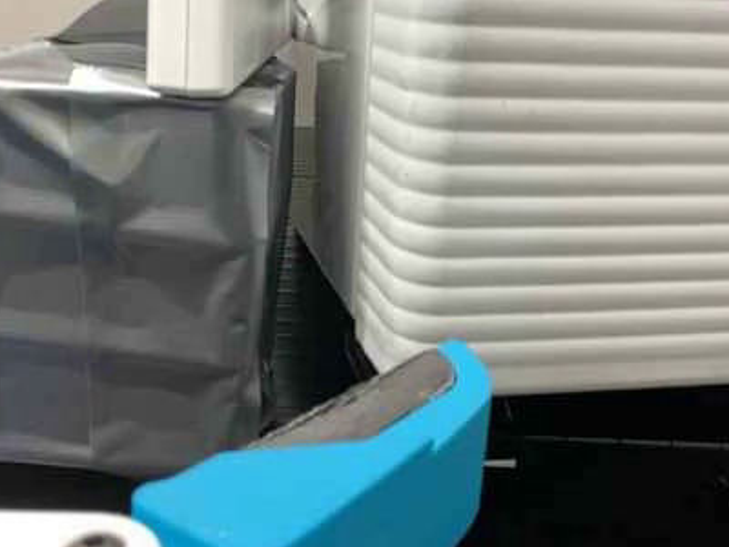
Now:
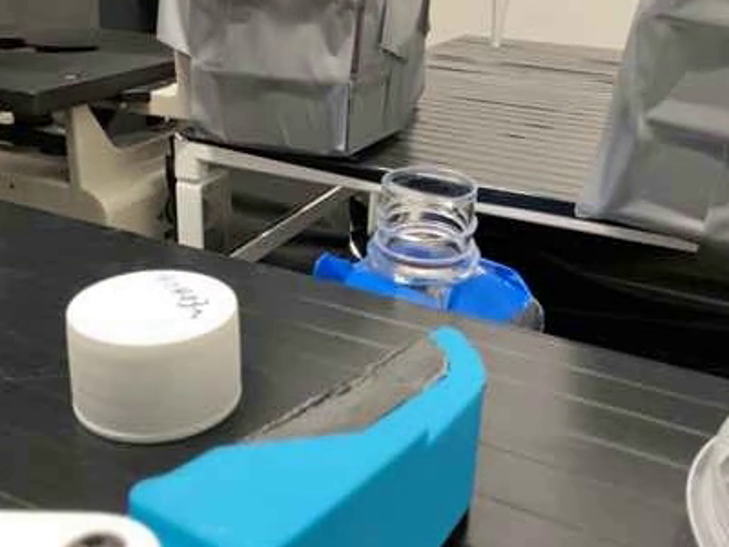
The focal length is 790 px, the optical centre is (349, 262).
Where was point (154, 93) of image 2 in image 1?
out of view
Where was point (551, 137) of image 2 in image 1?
out of view
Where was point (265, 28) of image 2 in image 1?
out of view
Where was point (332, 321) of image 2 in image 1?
out of view
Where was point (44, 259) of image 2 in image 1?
out of view
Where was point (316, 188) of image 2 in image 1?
out of view
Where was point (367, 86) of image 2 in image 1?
out of view
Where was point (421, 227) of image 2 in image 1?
out of view
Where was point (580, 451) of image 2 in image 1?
out of view
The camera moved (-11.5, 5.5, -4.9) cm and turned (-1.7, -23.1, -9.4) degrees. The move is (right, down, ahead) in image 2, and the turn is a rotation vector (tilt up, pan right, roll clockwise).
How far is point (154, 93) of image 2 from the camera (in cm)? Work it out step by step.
Match in image 1: out of view, so can't triangulate
Depth by eye ≈ 43.3 cm
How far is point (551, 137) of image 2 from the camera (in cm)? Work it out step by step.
Match in image 1: out of view, so can't triangulate
Depth by eye ≈ 44.2 cm
